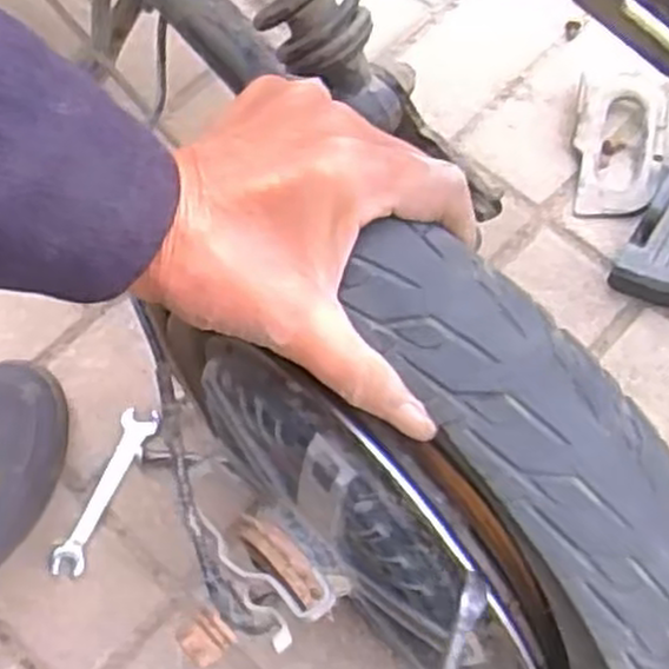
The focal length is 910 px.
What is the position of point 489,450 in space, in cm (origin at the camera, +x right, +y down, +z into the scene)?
(5.1, 3.8, 30.2)

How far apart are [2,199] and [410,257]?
135 millimetres

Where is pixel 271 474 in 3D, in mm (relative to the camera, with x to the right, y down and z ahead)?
(-31, 69, 447)

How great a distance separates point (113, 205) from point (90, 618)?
410 mm

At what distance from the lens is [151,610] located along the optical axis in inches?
24.25

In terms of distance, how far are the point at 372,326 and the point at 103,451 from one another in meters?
0.41

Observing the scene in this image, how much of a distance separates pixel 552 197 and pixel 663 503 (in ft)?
1.60

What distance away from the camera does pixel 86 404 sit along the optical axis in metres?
0.68

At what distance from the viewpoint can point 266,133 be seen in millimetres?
324

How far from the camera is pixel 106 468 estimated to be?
0.65 m

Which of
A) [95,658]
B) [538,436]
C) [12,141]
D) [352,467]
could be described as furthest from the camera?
[95,658]

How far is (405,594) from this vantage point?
39.0cm

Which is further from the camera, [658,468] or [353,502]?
[353,502]

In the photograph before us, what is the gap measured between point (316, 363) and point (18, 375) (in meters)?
0.40

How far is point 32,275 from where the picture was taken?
0.31 metres

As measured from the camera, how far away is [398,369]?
31.0 cm

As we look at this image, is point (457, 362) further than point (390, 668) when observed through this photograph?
No

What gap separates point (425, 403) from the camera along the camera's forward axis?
12.10 inches

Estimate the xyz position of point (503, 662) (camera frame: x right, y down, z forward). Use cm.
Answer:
(7.5, 14.5, 40.5)

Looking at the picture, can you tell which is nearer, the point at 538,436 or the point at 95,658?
the point at 538,436

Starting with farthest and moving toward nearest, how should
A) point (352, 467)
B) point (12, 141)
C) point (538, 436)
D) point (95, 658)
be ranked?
1. point (95, 658)
2. point (352, 467)
3. point (538, 436)
4. point (12, 141)

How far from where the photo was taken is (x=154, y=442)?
25.84 inches

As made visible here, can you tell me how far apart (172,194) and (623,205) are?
20.93 inches
